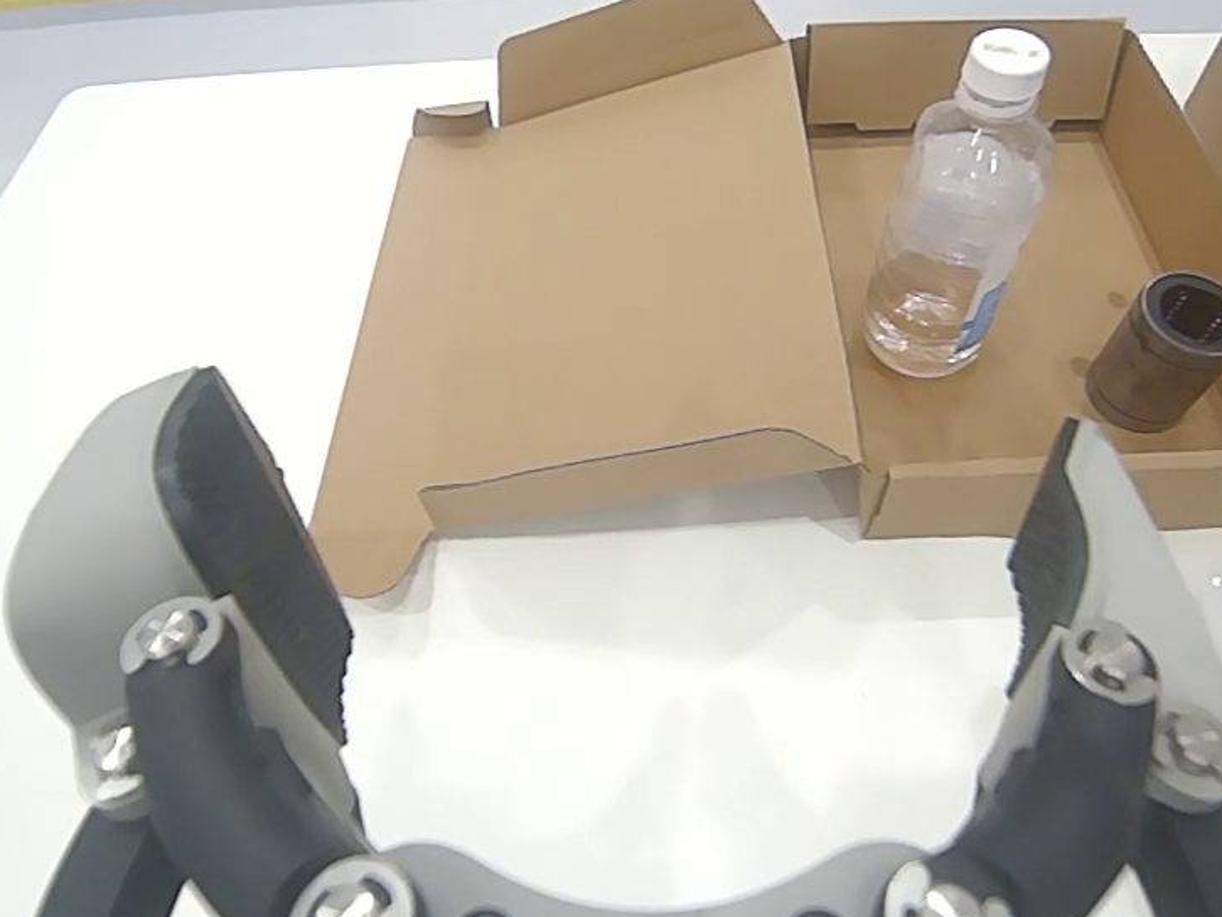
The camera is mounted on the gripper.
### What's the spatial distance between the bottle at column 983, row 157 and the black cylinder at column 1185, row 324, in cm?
Estimated: 15.5 cm.

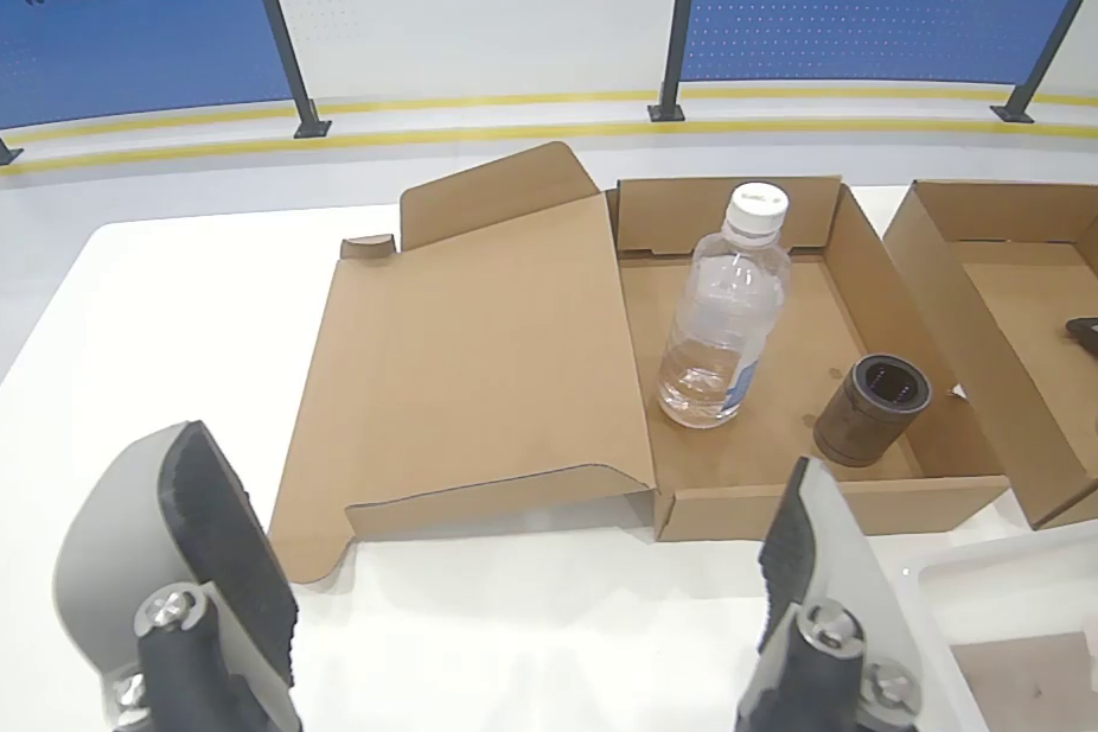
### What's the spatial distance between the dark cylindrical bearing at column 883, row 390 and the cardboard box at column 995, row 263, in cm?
Estimated: 28.9 cm.

